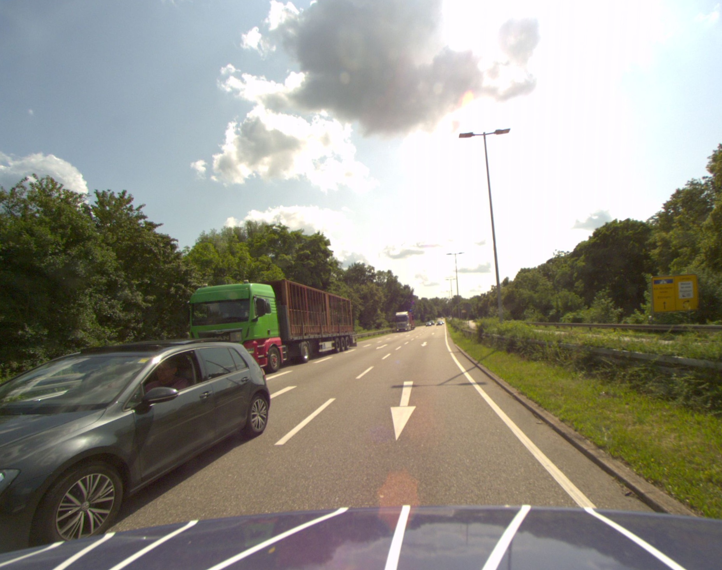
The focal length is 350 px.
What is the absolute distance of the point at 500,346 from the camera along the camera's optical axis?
47.5 feet

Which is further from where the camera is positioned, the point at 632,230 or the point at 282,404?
the point at 632,230

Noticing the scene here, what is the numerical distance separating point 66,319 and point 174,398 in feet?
41.7

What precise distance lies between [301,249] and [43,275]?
114 ft

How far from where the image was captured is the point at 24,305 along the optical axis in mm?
13432

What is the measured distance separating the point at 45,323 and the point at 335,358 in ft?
37.4

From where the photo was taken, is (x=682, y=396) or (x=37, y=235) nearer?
(x=682, y=396)

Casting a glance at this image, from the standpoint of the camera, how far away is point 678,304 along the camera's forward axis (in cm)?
1940

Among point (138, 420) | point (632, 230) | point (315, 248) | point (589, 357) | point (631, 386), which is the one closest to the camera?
point (138, 420)

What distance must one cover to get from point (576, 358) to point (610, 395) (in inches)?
83.1

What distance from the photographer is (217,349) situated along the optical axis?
13075 mm

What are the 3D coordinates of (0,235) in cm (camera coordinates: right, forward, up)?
(-1095, 1286, 140)

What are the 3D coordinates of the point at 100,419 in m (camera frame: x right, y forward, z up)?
(-2.26, 3.34, -1.21)

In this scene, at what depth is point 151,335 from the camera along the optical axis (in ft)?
60.8

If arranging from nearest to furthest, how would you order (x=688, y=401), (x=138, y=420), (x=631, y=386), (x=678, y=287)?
1. (x=138, y=420)
2. (x=688, y=401)
3. (x=631, y=386)
4. (x=678, y=287)

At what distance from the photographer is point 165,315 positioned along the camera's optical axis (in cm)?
1971

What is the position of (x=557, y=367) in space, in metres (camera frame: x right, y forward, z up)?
(5.13, 8.44, -2.14)

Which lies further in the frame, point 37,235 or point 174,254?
point 174,254

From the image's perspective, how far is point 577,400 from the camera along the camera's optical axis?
5673 mm

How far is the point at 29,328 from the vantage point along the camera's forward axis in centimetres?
1296

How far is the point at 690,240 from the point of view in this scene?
29706 millimetres

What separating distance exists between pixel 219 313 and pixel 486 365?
10302 millimetres

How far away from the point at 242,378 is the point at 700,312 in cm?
2629
